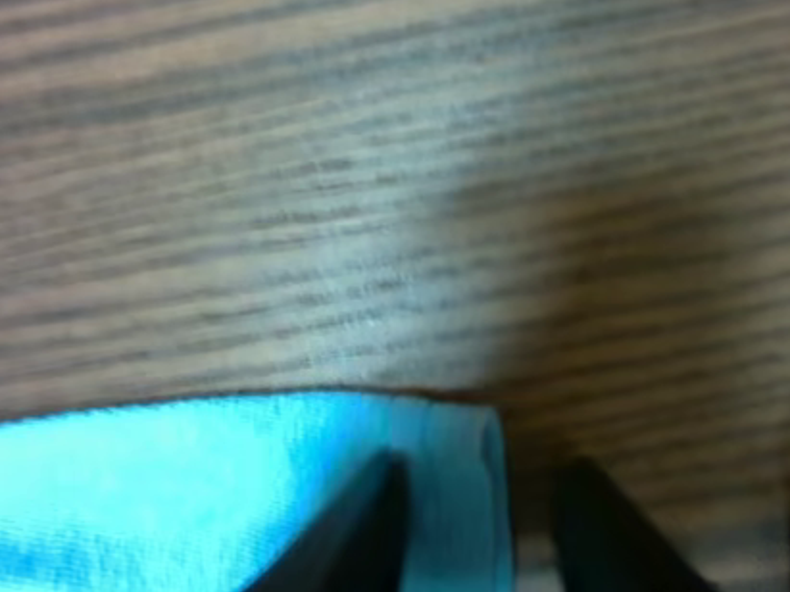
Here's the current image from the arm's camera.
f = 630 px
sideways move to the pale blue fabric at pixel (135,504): 5.6 centimeters left
